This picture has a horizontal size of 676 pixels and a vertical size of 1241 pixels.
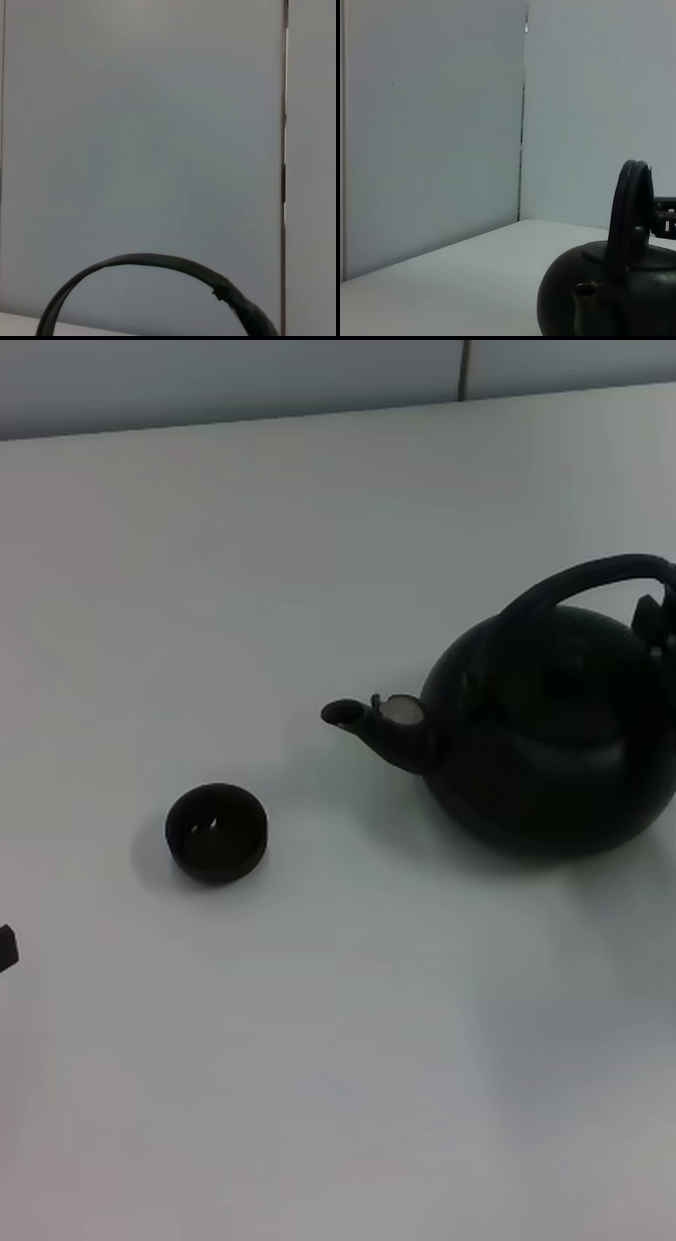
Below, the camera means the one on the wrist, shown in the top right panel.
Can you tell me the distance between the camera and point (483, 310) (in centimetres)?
57.8

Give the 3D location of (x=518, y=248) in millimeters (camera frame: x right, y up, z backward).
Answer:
(15, -107, -812)

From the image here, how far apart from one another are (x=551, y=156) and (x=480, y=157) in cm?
14.5

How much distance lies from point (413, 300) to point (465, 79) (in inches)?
13.11

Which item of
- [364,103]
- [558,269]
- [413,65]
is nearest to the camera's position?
[558,269]

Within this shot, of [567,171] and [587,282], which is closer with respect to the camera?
[587,282]

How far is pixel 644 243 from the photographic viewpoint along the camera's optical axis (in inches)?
17.66

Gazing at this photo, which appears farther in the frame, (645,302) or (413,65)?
(413,65)

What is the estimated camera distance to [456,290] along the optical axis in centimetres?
63.2

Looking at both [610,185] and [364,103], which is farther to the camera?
[610,185]

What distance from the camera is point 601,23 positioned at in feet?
2.95

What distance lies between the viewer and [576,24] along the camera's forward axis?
0.92m

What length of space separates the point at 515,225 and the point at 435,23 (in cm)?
35.2

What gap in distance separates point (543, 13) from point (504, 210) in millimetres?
305

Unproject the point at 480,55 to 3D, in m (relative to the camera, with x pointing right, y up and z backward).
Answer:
(-0.038, 0.154, -0.837)

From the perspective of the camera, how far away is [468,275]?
2.250ft

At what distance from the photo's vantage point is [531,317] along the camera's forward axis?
22.25 inches

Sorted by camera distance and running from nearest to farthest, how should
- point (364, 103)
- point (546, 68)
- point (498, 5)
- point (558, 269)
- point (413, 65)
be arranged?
point (558, 269) < point (364, 103) < point (413, 65) < point (498, 5) < point (546, 68)

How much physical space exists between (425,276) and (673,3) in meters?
0.49

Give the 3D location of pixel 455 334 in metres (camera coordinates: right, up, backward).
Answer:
(-0.045, -0.142, -0.517)

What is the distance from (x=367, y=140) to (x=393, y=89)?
6.9 cm

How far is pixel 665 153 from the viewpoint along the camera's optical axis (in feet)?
2.89

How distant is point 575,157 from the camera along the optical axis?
94.7 centimetres
